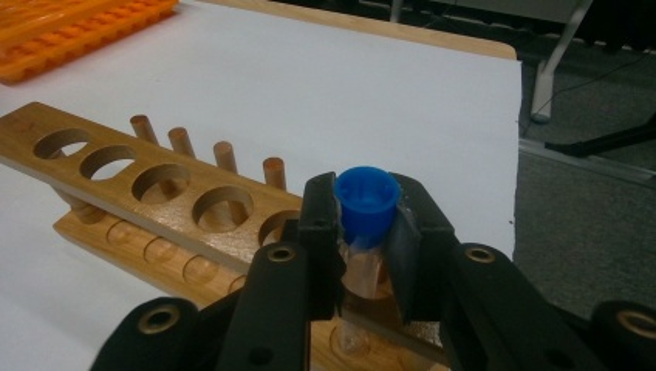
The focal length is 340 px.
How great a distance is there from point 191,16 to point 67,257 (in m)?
0.38

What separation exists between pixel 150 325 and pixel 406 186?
7.0 cm

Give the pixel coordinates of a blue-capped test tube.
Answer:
(367, 203)

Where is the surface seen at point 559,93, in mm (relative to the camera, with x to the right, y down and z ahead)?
(1025, -405, 1476)

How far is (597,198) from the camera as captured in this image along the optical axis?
1.06 m

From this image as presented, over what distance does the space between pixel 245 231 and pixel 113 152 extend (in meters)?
0.08

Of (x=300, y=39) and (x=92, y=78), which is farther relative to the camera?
(x=300, y=39)

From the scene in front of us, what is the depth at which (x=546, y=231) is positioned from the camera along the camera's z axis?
38.38 inches

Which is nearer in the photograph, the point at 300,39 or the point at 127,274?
the point at 127,274

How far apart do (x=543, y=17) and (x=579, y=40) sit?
0.56 meters

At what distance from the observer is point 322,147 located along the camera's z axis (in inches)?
11.13

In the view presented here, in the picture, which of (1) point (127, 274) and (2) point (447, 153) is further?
(2) point (447, 153)

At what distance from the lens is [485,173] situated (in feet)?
0.87

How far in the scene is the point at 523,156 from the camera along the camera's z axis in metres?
1.19

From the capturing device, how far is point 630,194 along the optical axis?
1.08 m

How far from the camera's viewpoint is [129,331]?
0.173ft

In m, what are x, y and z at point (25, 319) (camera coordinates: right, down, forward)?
(-0.166, 0.074, 0.184)

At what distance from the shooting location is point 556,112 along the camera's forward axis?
138.1 cm
